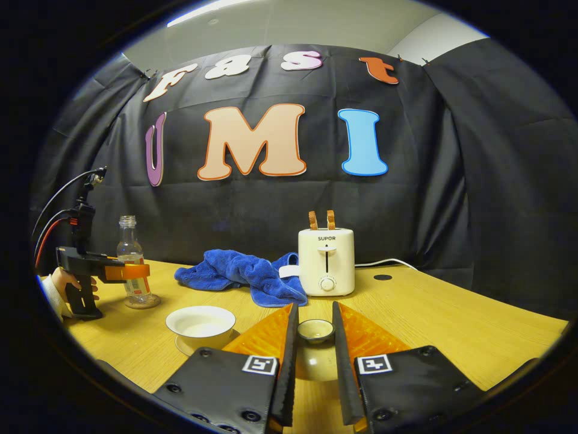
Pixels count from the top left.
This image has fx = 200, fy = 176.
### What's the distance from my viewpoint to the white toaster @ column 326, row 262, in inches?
15.9 inches

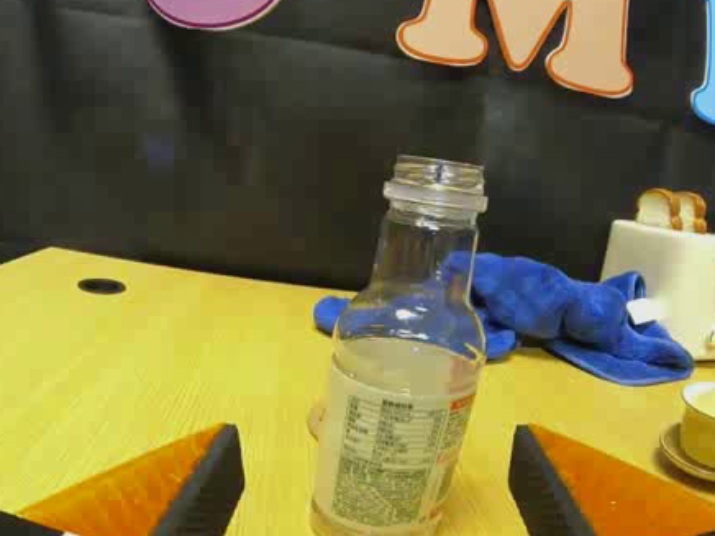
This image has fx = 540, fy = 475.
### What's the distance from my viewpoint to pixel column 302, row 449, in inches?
11.5 inches

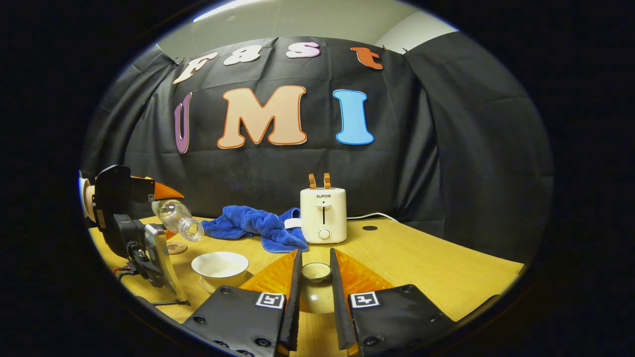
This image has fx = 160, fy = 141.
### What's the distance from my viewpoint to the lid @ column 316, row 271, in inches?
4.4 inches

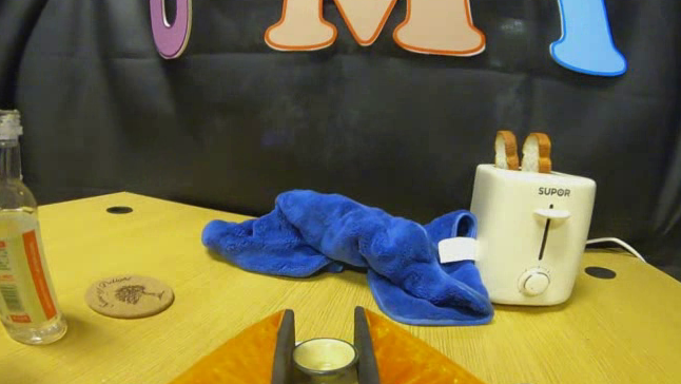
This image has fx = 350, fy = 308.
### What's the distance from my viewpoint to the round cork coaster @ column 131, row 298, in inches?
11.1 inches

